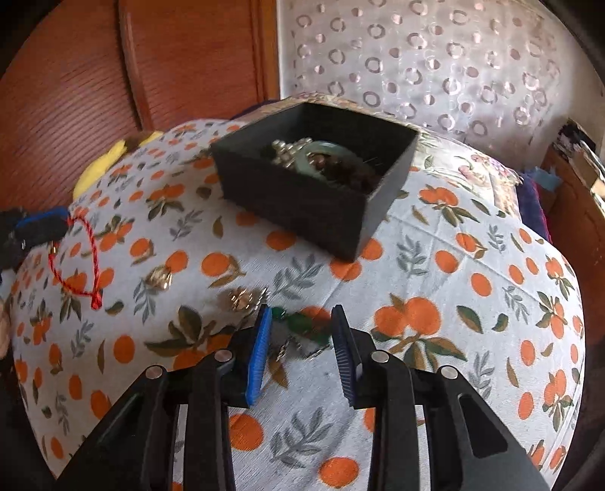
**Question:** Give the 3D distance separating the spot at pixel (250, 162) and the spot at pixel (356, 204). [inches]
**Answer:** Around 2.9 inches, point to point.

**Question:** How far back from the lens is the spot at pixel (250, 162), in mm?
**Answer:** Its depth is about 140 millimeters.

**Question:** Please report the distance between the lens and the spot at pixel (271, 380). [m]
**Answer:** Roughly 0.110 meters.

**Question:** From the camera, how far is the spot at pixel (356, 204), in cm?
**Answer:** It's roughly 11.4 centimeters from the lens.

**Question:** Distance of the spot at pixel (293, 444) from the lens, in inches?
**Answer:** That's 3.5 inches.

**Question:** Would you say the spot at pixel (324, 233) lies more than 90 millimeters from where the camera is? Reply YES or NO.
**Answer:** YES

